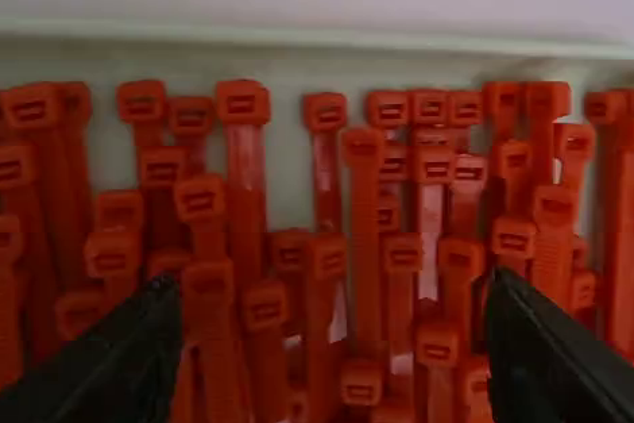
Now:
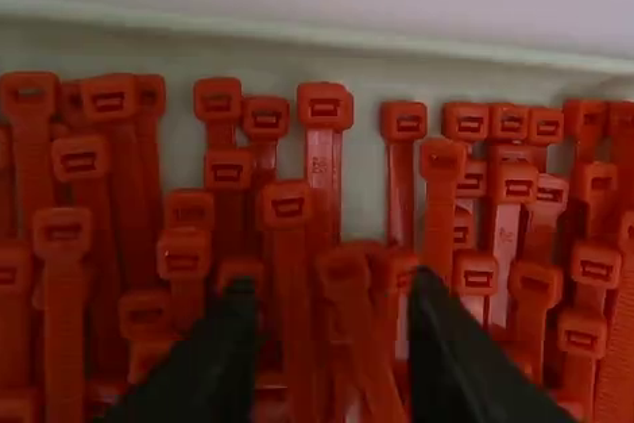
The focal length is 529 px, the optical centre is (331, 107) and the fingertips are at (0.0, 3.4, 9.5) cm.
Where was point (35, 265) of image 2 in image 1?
out of view
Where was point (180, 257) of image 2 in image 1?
[108, 256]
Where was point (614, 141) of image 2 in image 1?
[530, 119]
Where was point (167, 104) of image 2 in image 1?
[94, 110]
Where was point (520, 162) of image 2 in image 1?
[439, 145]
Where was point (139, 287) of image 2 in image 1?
[75, 287]
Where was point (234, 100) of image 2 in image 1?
[156, 102]
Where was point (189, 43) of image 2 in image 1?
[109, 49]
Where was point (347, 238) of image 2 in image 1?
[274, 227]
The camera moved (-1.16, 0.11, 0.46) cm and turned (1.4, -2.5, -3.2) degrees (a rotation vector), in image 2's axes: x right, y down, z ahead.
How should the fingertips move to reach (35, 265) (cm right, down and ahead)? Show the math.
Same point in image 1: out of view, so can't triangulate
Depth ≈ 9.3 cm
Right of the camera = (x - centre x) × depth / focal length = (35 - 331) × 9.3 / 529 = -5.2 cm
Down from the camera = (y - centre y) × depth / focal length = (265 - 107) × 9.3 / 529 = 2.8 cm
Offset = (right, down, depth) - fingertips = (-5.2, 2.8, 9.3) - (0.0, 3.4, 9.5) = (-5.2, -0.6, -0.2) cm
Would closing now pinch that exact spot? no
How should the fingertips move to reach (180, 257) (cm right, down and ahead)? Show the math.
Same point in image 1: (108, 256)
Lens distortion: small
With the camera's turn undone = (108, 256) rotated by (-1.4, 2.5, 3.2) degrees = (125, 255)
Disparity in x = 125 - 180 = -55 px
Pixels from centre = 125 - 331 = -206 px
Depth = (focal length × move right - pixels from centre × move ahead) / disparity = (529 × (-1.16) - (-206) × 0.46) / (-55) = (-613.64 - (-94.76)) / (-55) = -518.88 / (-55) = 9.4 cm
Right of the camera = (x - centre x) × depth / focal length = (180 - 331) × 9.4 / 529 = -2.7 cm
Down from the camera = (y - centre y) × depth / focal length = (257 - 107) × 9.4 / 529 = 2.7 cm
Offset = (right, down, depth) - fingertips = (-2.7, 2.7, 9.4) - (0.0, 3.4, 9.5) = (-2.7, -0.7, -0.1) cm
Would closing now pinch that exact spot? maybe
